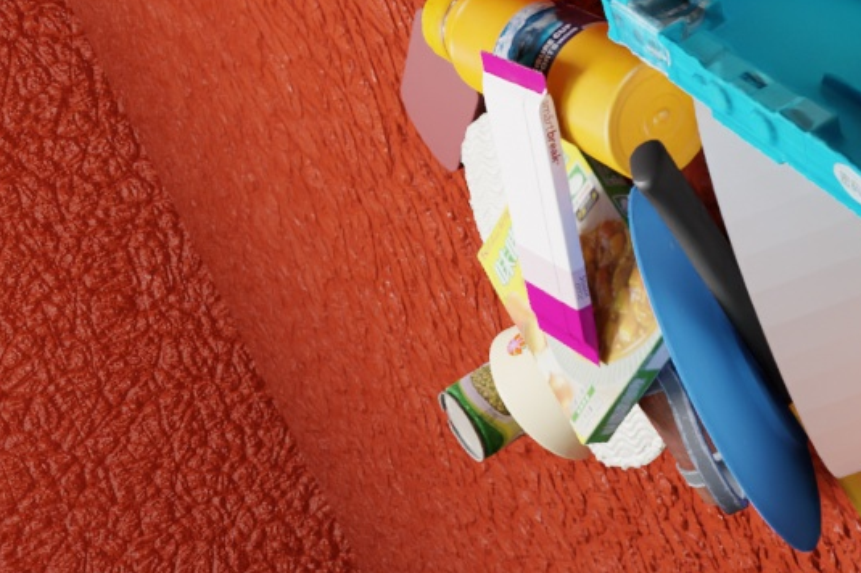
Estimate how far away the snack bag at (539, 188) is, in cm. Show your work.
Edge pixels: (511, 61), (570, 348)
Real size parallel to the image plane ~ 17.7 cm
Size in pixels = sqrt((570 - 511)**2 + (348 - 61)**2) = 293 px
Focal length ~ 1480 px
Depth = focal length * real size / size in pixels = 1480 * 17.7 / 293 = 89.4 cm
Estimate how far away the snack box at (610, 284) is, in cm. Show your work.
Edge pixels: (472, 128), (632, 413)
Real size parallel to the image plane ~ 20.9 cm
Size in pixels = sqrt((632 - 472)**2 + (413 - 128)**2) = 327 px
Depth = focal length * real size / size in pixels = 1480 * 20.9 / 327 = 94.6 cm
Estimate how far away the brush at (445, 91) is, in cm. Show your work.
Edge pixels: (417, 11), (453, 170)
Real size parallel to the image plane ~ 12.2 cm
Size in pixels = sqrt((453 - 417)**2 + (170 - 11)**2) = 163 px
Depth = focal length * real size / size in pixels = 1480 * 12.2 / 163 = 110.8 cm
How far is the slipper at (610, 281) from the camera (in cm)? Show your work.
Edge pixels: (482, 115), (644, 465)
Real size parallel to the image plane ~ 27.4 cm
Size in pixels = sqrt((644 - 482)**2 + (465 - 115)**2) = 386 px
Depth = focal length * real size / size in pixels = 1480 * 27.4 / 386 = 105.1 cm
